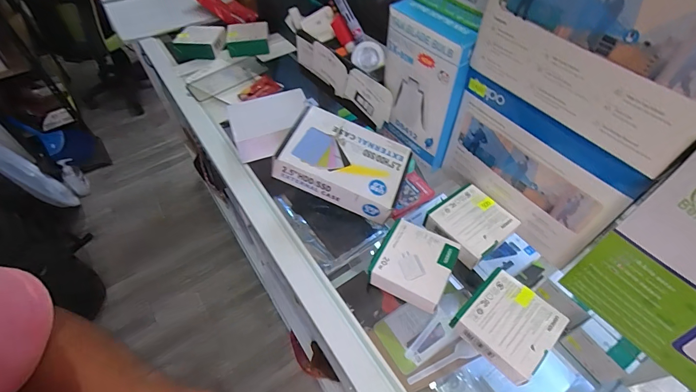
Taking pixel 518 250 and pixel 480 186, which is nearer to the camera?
pixel 480 186

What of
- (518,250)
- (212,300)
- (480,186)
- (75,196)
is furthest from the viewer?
(75,196)

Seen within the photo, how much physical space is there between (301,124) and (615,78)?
30.7 cm

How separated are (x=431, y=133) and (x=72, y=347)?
440mm

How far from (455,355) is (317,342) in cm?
61.8

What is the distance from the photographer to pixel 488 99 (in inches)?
13.85

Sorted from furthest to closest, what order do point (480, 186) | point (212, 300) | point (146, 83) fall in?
point (146, 83), point (212, 300), point (480, 186)

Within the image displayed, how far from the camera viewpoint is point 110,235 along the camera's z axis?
1547 millimetres

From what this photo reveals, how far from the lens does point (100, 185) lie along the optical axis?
5.495 feet

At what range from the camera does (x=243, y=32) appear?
65.1 centimetres

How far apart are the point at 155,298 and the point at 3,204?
0.624m

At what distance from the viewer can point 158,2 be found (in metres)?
0.739

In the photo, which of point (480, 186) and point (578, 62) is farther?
point (480, 186)

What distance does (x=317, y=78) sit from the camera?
573 mm

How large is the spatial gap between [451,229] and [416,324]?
0.263 m

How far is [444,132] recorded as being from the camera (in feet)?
1.378

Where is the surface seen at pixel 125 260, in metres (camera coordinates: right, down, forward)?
(-0.966, 0.280, 1.502)

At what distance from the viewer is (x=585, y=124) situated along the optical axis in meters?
0.278

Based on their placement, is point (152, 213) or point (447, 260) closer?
point (447, 260)

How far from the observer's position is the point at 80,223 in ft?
5.001

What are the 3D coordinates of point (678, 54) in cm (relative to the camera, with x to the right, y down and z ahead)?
(20.1, -8.6, 21.0)

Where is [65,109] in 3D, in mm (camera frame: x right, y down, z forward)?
(-1334, -407, 1631)

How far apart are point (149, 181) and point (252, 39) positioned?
136.7 cm
